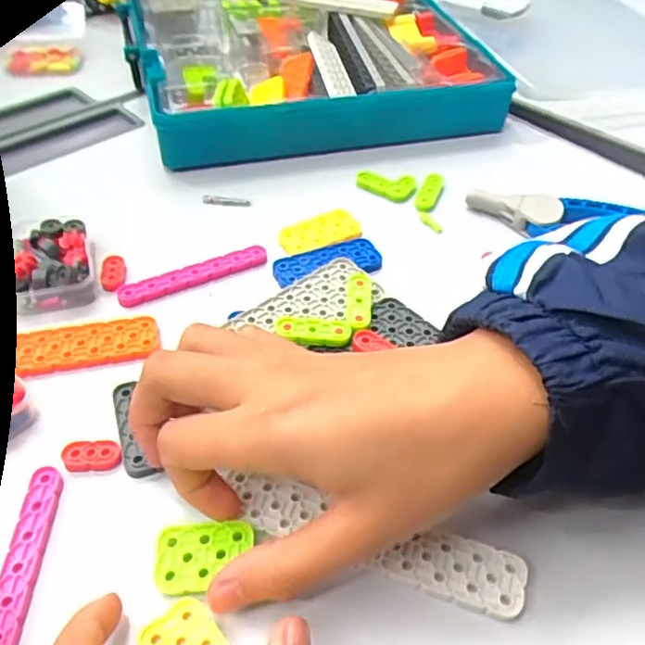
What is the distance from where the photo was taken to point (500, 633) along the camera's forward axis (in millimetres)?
244

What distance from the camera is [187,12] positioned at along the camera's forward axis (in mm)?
577

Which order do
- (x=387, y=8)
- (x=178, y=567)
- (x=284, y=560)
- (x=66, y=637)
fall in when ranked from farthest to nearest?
(x=387, y=8) > (x=178, y=567) > (x=284, y=560) > (x=66, y=637)

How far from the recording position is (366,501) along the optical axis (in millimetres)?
218

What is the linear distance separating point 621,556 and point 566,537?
0.071 ft

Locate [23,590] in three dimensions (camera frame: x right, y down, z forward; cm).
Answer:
(-11.0, 9.9, 24.1)

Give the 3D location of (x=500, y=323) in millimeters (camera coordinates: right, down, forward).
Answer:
(63, 0, 232)

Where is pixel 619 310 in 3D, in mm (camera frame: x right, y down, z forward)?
(105, -4, 232)

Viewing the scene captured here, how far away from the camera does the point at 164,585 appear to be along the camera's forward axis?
24.5 centimetres

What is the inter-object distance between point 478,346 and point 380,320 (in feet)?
0.34

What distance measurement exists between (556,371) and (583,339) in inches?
0.82

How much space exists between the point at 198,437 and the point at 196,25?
46.2 cm

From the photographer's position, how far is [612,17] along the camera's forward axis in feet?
2.29

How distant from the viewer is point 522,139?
49.4 centimetres

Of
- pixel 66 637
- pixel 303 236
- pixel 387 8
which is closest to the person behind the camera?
pixel 66 637

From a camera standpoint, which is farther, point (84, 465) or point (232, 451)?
point (84, 465)

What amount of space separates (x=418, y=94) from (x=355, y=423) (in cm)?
30.6

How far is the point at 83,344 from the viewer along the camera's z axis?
329 mm

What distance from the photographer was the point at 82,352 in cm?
32.4

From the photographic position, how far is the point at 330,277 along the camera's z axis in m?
0.36

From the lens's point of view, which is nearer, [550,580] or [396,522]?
[396,522]

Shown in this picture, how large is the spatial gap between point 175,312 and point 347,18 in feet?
1.05

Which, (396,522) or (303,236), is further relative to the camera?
(303,236)
